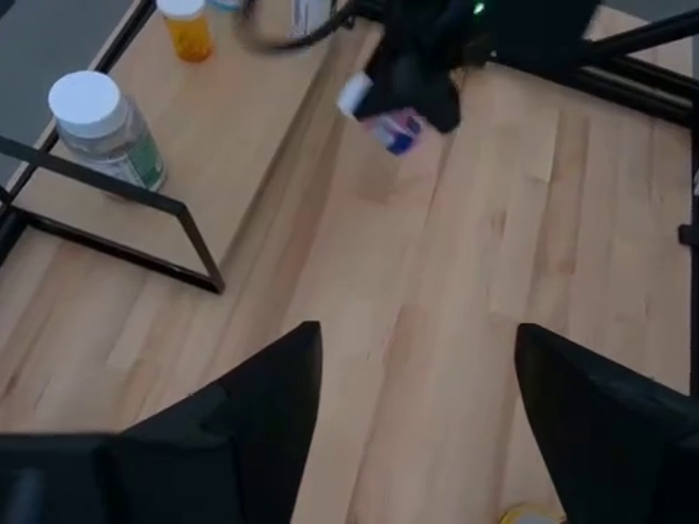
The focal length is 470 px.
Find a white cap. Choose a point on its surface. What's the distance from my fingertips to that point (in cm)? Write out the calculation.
Where the fingertips would meet: at (426, 348), depth ~ 11.0 cm
White cap: at (86, 102), depth ~ 34.9 cm
Forward = object depth - fingertip depth = 34.9 - 11.0 = 23.9 cm
Right of the fingertips ~ -23.2 cm
Down from the fingertips ~ -14.1 cm
Straight-line distance = sqrt(forward**2 + right**2 + down**2) = sqrt(23.9**2 + (-23.2)**2 + (-14.1)**2) = 36.2 cm
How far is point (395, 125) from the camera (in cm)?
42.5
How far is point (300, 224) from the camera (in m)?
0.515
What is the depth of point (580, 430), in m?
0.079
